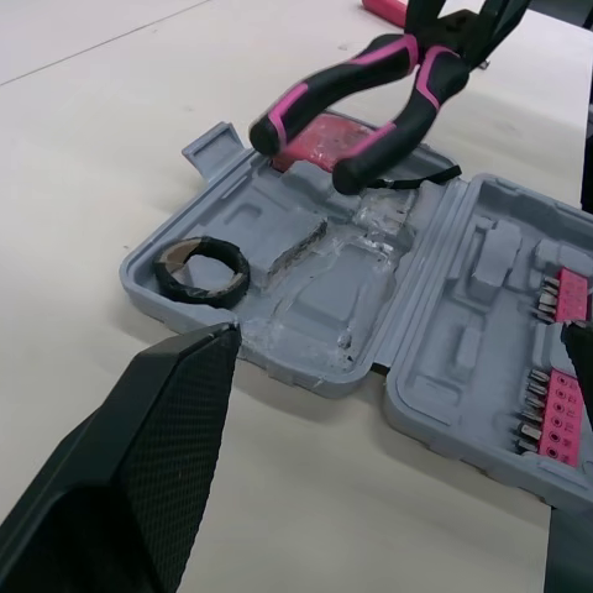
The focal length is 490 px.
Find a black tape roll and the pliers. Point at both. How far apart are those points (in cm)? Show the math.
Black tape roll: pixel (173, 258), depth ≈ 23.2 cm
Pliers: pixel (447, 46), depth ≈ 22.8 cm
Offset across the image ≈ 16.5 cm
Depth offset = 23.2 − 22.8 = 0.4 cm
Total distance = √(offset across the image² + depth offset²) = √(16.5² + 0.4²) = 16.5 cm
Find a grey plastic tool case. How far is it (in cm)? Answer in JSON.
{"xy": [414, 283], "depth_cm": 24.9}
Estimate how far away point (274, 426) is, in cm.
20.0
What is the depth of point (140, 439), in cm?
6.2
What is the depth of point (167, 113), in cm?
33.6
